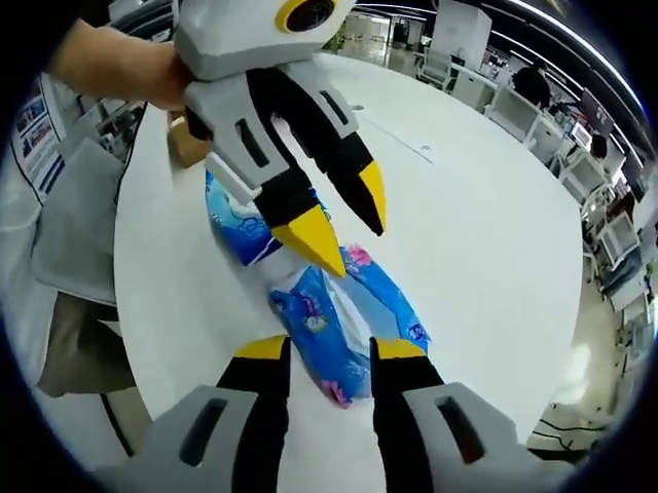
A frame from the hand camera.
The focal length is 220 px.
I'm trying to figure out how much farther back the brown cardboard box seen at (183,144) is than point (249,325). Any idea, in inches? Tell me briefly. Looks like 3.6 in.
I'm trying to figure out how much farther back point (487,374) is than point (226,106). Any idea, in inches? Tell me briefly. Looks like 3.7 in.
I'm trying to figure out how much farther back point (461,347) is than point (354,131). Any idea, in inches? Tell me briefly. Looks like 2.4 in.
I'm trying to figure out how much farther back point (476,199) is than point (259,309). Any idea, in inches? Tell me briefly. Looks like 4.0 in.
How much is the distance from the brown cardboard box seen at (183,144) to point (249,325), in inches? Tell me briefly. Close to 12.8 in.
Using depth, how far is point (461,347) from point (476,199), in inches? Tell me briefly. Approximately 9.9 in.
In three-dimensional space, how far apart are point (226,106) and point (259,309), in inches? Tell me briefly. Roughly 7.4 in.
